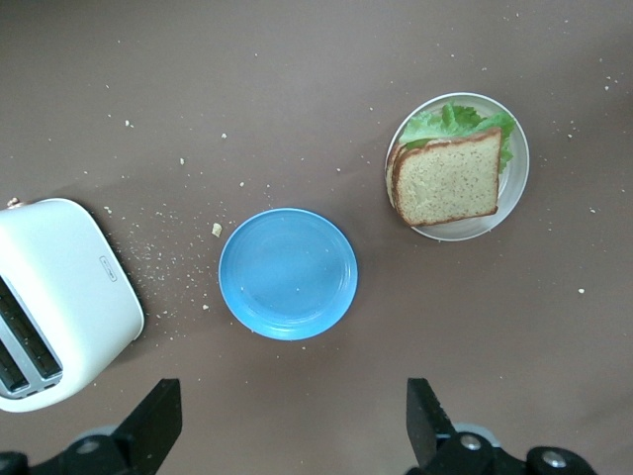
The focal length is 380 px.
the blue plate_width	19.7 cm
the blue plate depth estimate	56.5 cm
